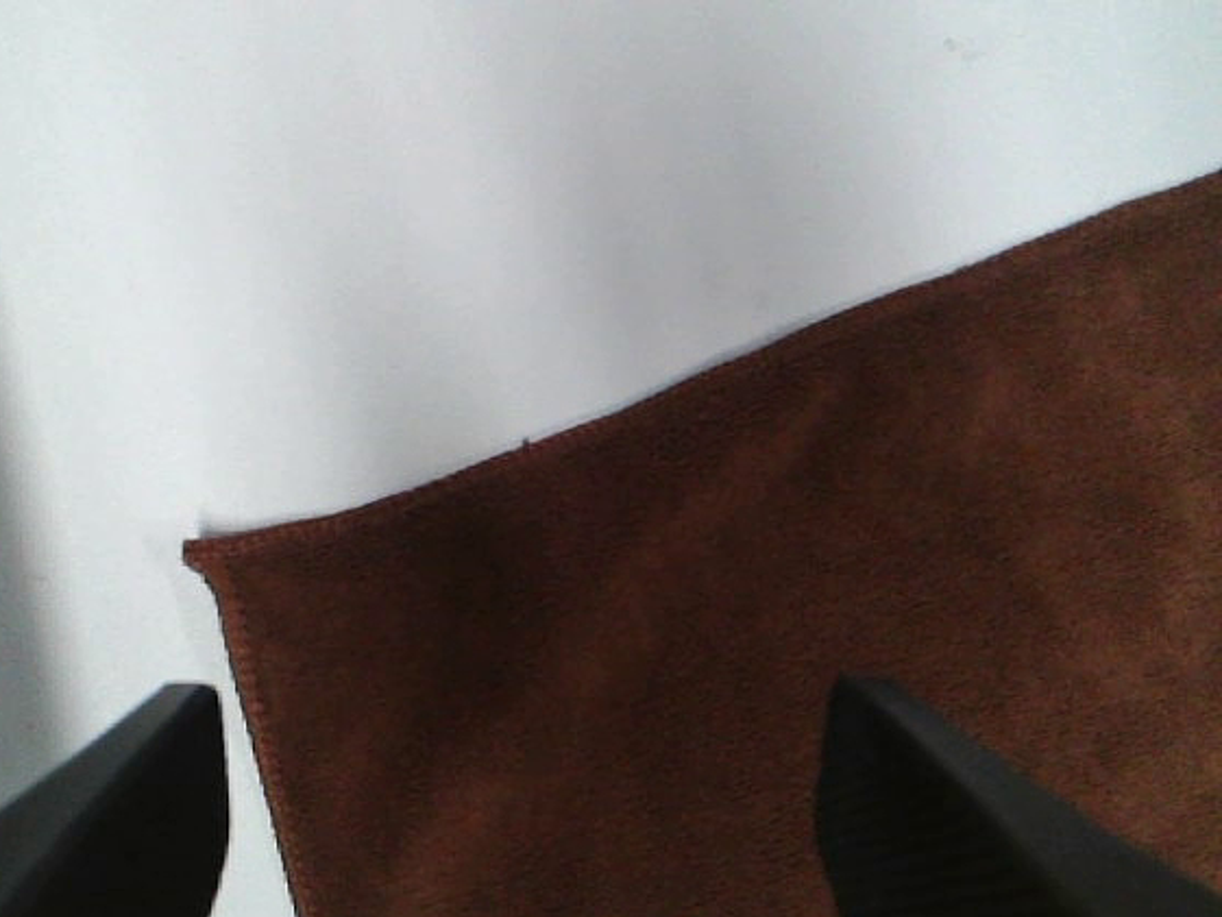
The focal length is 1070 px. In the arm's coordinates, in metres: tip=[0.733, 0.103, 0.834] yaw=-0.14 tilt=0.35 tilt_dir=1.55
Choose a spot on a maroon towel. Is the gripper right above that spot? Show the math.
Maroon towel: at (536, 676)
Going straight down, the gripper lands at: (530, 618)
Gap right in the image ≈ 0.002 m
Gap up in the image ≈ -0.012 m
Image right, in the arm's axes = (cos(yaw), sin(yaw)) = (cos(-0.14), sin(-0.14)) = (0.990, -0.140)
Image up, in the arm's axes = (-sin(yaw), cos(yaw)) = (0.140, 0.990)
Move = gap right × image right + gap up × image up = 0.002 × (0.990, -0.140) + (-0.012) × (0.140, 0.990) = (0.000, -0.012) m
New position = tip + move = (0.733, 0.103) + (0.000, -0.012) = (0.733, 0.091) m
Distance to move = √(0.000² + (-0.012)²) = 0.012 m
Lined up (within 0.02 m)? 0.012 < 0.02, so yes
